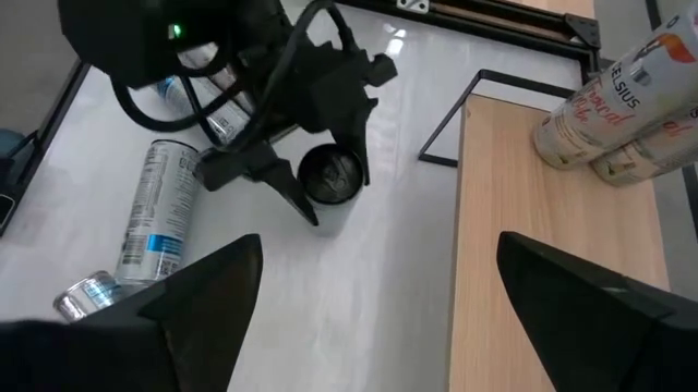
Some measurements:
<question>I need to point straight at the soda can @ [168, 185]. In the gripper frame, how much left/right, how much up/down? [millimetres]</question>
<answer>Move the gripper 201 millimeters left and 66 millimeters down.</answer>
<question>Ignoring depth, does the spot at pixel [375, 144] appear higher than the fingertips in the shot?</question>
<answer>Yes.</answer>
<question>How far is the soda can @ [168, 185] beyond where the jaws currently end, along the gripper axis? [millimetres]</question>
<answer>256 millimeters or so.</answer>
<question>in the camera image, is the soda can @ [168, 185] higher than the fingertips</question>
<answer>Yes.</answer>
